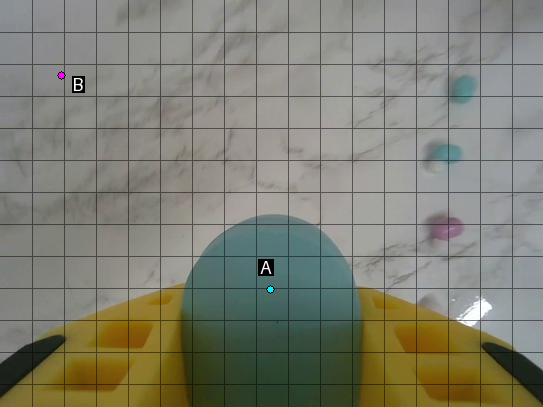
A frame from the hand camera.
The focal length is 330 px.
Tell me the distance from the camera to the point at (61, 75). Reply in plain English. The z-distance from the camera to the point at (61, 75) is 0.269 metres.
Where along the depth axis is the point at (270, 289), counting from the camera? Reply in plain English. The point at (270, 289) lies at roughly 0.070 metres from the camera.
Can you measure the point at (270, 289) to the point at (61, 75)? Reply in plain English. The segment joining the point at (270, 289) and the point at (61, 75) has a length of 0.290 metres.
